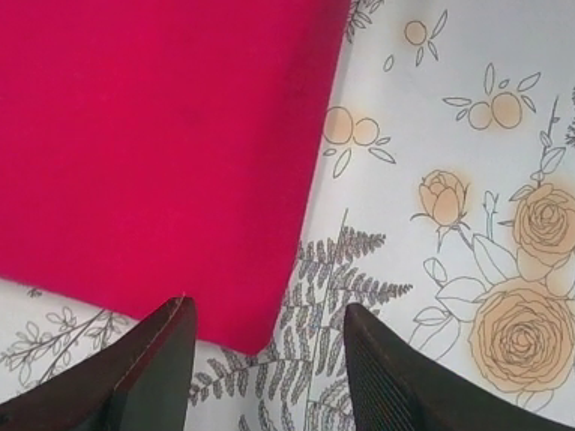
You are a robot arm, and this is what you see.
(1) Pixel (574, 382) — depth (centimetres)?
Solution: 20.8 cm
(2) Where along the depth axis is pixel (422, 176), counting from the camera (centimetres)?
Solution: 20.5 cm
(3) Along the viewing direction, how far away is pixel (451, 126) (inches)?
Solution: 8.2 in
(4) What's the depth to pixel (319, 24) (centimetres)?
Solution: 19.6 cm
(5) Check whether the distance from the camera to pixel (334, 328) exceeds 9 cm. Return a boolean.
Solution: true
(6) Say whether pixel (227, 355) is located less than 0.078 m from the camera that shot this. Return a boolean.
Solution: false
